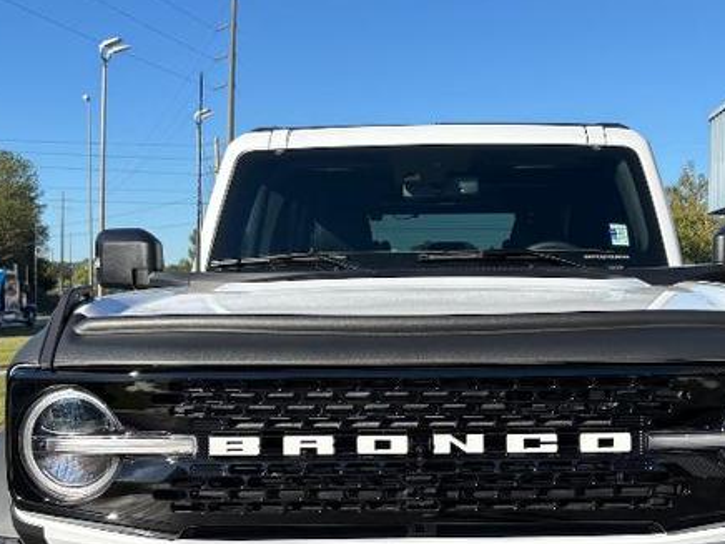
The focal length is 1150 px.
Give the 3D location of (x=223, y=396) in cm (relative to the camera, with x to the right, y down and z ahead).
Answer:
(-29, 26, 243)

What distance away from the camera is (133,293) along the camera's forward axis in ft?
10.6

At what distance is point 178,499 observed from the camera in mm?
2405

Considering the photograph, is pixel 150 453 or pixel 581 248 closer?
pixel 150 453

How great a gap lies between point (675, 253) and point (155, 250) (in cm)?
180

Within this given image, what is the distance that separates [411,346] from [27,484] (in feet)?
2.89

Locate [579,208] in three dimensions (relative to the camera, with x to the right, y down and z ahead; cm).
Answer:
(81, -24, 426)

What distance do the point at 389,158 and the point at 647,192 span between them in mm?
996

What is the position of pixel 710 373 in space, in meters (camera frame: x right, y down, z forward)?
(0.74, 0.21, 2.36)

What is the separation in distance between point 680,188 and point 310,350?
59089 mm

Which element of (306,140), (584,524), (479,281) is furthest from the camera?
(306,140)

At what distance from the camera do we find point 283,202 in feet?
14.6

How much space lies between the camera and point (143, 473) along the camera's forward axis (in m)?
2.42

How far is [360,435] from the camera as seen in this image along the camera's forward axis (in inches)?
93.5

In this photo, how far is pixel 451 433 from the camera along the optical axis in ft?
7.76

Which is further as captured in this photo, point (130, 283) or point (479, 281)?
point (130, 283)

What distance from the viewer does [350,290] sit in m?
3.04

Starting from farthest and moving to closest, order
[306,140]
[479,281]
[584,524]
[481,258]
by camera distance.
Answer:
[306,140] > [481,258] > [479,281] > [584,524]

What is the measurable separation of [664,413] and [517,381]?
32cm

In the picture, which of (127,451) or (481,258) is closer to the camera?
(127,451)

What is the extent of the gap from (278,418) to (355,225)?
2.05m

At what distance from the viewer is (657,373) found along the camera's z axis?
236cm

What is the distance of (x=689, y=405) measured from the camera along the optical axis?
2361 mm
